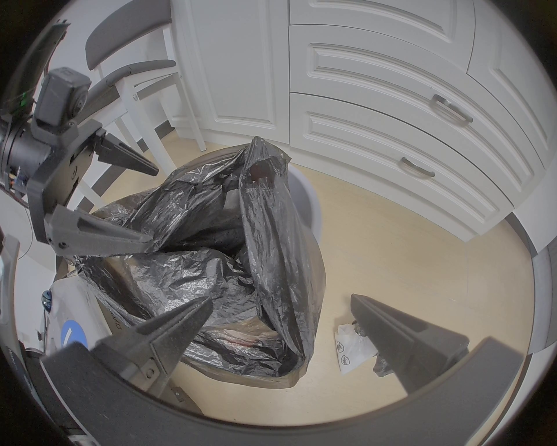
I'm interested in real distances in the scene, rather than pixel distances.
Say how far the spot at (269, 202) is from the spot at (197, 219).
8.0 cm
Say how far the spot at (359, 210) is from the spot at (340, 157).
17.4 cm
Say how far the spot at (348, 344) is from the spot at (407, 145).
47.9 cm
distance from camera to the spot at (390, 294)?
30.6 cm
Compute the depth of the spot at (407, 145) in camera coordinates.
28.6 cm
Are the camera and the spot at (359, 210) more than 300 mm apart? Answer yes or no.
Yes
